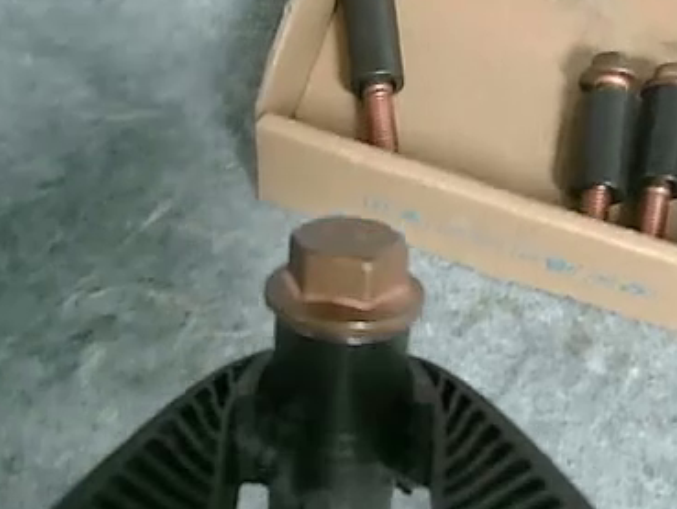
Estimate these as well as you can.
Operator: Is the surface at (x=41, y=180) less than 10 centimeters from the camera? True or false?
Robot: False
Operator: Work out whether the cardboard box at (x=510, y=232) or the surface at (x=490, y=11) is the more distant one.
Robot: The surface at (x=490, y=11)
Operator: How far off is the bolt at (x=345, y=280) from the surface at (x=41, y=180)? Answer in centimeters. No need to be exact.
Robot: Approx. 18 centimeters
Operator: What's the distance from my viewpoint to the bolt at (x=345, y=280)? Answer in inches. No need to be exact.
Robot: Approx. 4 inches
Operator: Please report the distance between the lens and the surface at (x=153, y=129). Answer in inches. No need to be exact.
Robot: Approx. 10 inches
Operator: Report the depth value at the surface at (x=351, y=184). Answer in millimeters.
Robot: Approx. 225 millimeters
